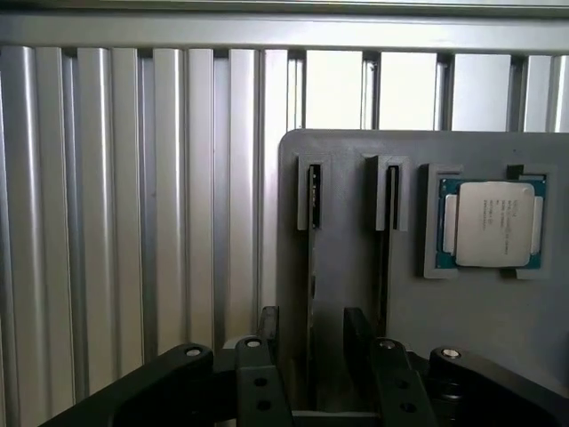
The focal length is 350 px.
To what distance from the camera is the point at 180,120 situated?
187 mm

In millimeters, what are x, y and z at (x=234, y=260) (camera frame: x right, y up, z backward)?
(-27, -23, -192)

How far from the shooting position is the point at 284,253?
189 mm

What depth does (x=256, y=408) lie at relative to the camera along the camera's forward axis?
0.074 m

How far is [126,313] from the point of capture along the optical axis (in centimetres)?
19.4

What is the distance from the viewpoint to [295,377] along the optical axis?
0.628 feet

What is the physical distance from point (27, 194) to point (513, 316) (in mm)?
274

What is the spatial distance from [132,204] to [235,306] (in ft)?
0.259

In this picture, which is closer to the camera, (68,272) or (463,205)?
(463,205)

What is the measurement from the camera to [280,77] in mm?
185

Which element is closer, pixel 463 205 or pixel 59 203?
pixel 463 205

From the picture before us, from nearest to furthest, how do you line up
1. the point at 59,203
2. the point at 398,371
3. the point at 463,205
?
1. the point at 398,371
2. the point at 463,205
3. the point at 59,203

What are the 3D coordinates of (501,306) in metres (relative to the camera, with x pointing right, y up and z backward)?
(0.118, -0.048, -0.188)

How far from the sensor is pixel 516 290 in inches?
7.37

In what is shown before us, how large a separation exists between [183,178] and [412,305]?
142 millimetres

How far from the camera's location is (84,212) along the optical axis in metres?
0.190

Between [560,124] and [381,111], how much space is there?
3.87 inches

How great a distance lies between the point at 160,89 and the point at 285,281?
0.123 meters

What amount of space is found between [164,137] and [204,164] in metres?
0.026

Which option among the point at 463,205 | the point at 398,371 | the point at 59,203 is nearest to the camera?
the point at 398,371

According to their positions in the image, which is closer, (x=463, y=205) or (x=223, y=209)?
(x=463, y=205)

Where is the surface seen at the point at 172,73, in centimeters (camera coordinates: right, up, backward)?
(-5.9, 7.7, -18.5)

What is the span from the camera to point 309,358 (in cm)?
18.1
